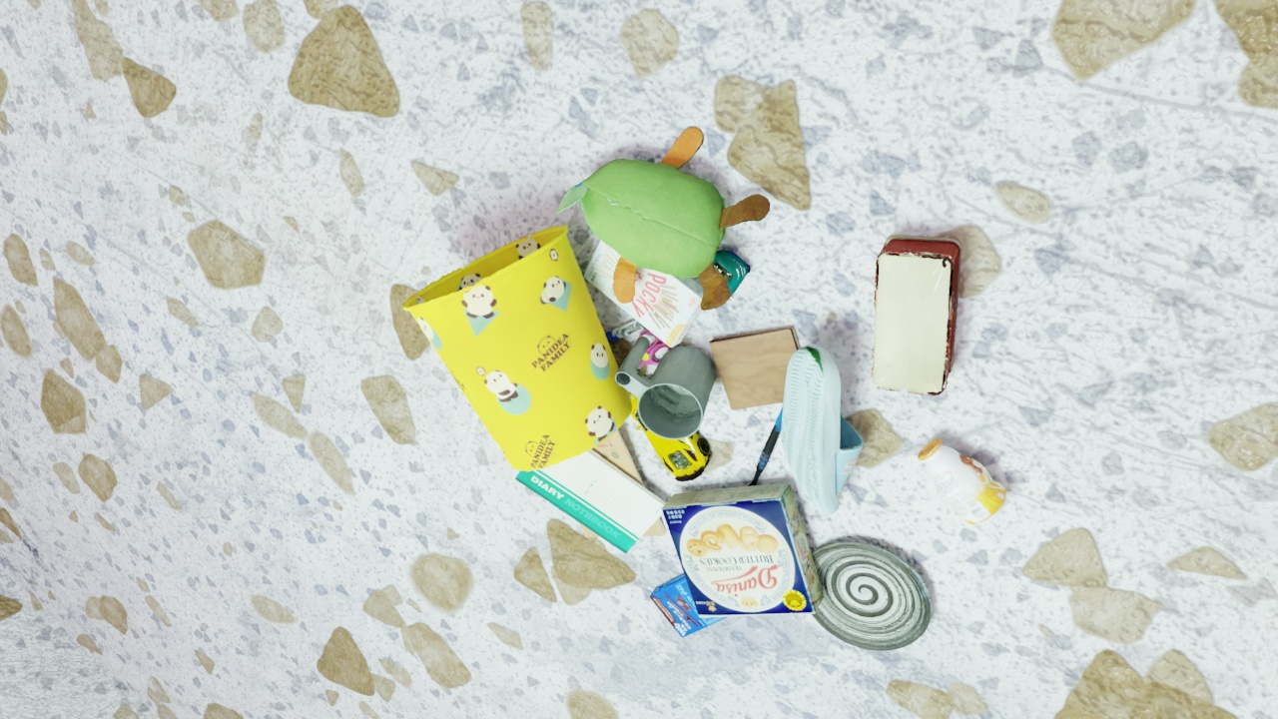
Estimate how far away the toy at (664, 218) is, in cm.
109.5
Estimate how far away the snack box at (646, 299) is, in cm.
117.1
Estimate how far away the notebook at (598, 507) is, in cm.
136.5
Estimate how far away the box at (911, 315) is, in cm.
101.8
